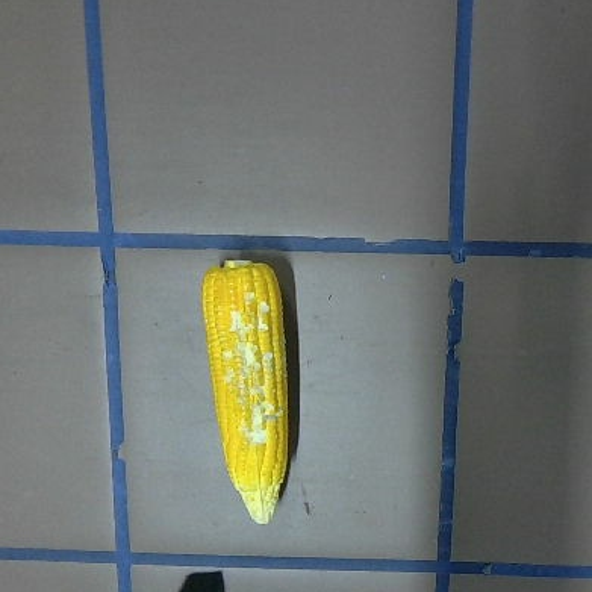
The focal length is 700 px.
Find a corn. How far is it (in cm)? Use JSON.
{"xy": [239, 294], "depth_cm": 43.8}
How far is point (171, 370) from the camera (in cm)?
49.5
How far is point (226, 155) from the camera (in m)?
0.464
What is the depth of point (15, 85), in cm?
45.7
